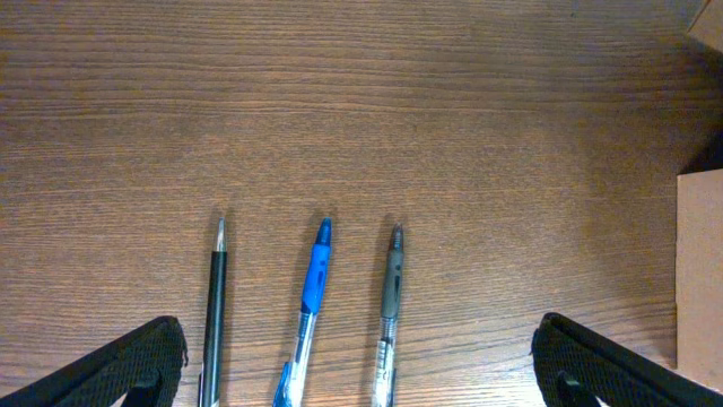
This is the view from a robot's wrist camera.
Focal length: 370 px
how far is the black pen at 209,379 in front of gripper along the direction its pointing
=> 2.9 inches
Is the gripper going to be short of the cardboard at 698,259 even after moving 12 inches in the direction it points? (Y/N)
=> N
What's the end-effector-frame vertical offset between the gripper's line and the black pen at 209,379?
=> 4.4 inches down
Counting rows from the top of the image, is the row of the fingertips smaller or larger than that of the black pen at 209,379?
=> smaller
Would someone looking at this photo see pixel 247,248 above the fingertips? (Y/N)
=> Y
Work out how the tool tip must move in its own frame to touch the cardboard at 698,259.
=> 8.6 inches to the right, 2.5 inches down, 4.9 inches forward
